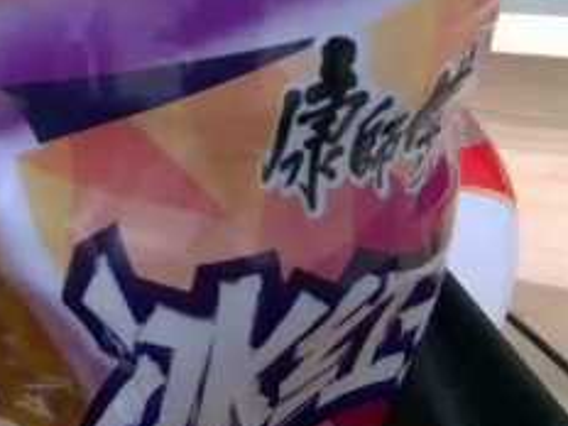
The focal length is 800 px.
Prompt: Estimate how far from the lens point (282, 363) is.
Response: 7.9 cm

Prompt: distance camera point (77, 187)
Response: 6.7 cm

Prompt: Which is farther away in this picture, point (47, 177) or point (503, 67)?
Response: Point (503, 67)

